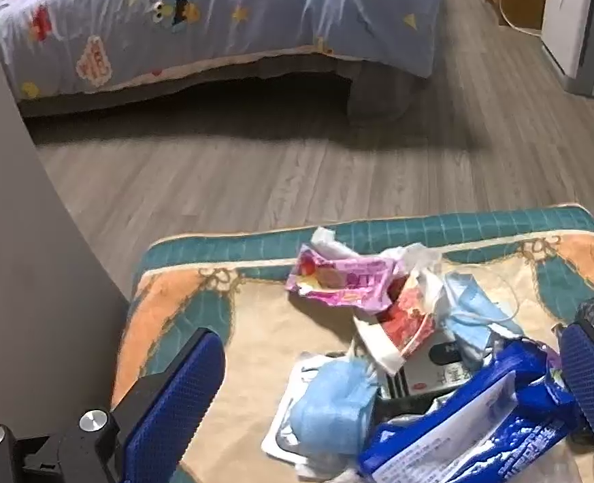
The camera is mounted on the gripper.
Question: The spot at column 42, row 110 — depth, in cm? Return JSON.
Answer: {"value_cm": 124.4}

Question: Tell me how far it is between the spot at column 288, row 418 and the spot at column 152, row 112. Report lengths in cm. Return JSON.
Answer: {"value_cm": 113.4}

Question: What's the z-distance of the spot at column 152, row 112 from the camera, in cm? Return JSON.
Answer: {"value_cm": 120.7}

Question: Find the distance between the spot at column 280, row 250 and the spot at column 379, row 185. Report lengths in cm. Return JSON.
Answer: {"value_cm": 46.6}

Question: Report the depth value at the spot at column 288, row 418. Report lengths in cm. Return JSON.
Answer: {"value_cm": 30.7}

Question: What's the as-the-crow-flies distance from the spot at column 401, row 462 to the spot at column 135, row 372, in cm? Return JSON.
Answer: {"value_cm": 25.3}

Question: In this image, which is closer: the spot at column 135, row 372 or the spot at column 401, row 462? Return JSON.
Answer: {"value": "spot at column 401, row 462"}

Question: Which is further off, the spot at column 379, row 185 or the spot at column 280, row 250? Return JSON.
Answer: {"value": "spot at column 379, row 185"}

